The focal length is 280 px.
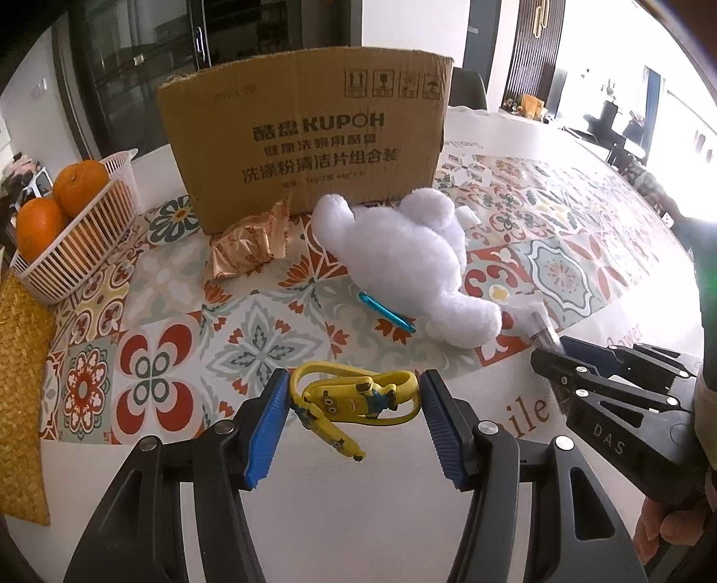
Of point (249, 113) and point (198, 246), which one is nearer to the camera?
point (249, 113)

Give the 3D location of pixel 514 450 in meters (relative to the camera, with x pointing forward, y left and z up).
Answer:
(0.061, -0.045, -0.041)

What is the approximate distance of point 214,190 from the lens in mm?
193

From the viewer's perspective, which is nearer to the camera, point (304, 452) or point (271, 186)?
point (304, 452)

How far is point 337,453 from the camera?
0.139m

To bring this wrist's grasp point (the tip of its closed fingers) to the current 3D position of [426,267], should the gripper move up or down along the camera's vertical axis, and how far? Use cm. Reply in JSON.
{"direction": "up", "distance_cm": 5.6}

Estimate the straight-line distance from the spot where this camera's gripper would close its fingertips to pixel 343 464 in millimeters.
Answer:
55

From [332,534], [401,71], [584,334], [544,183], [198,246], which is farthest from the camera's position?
[544,183]

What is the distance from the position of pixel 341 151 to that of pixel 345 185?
35 millimetres

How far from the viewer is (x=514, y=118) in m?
0.555

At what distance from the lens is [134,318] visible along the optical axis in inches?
7.30

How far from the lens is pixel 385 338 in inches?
7.12

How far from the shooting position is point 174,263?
0.220 metres

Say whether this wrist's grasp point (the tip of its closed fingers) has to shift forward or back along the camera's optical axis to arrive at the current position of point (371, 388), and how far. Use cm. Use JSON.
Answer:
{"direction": "back", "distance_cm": 3.2}

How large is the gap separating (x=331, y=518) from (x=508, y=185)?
0.402 metres

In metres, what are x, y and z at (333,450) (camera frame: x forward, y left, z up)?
(0.140, 0.012, -0.082)

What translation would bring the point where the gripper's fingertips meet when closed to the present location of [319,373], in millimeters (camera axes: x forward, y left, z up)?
(36, 22, -8)

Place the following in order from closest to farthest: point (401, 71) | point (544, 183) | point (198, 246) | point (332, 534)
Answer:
point (332, 534) → point (401, 71) → point (198, 246) → point (544, 183)

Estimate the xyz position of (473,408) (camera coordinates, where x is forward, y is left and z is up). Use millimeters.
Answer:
(153, -74, -65)

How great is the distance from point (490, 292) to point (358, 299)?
0.352 feet

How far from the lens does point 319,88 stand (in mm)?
151

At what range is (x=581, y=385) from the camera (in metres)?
0.105

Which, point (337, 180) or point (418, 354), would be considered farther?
point (337, 180)

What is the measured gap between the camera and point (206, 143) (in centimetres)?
15.8

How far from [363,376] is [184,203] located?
0.315 meters

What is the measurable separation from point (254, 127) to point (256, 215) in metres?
0.080

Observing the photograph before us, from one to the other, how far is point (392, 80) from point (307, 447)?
0.257 metres
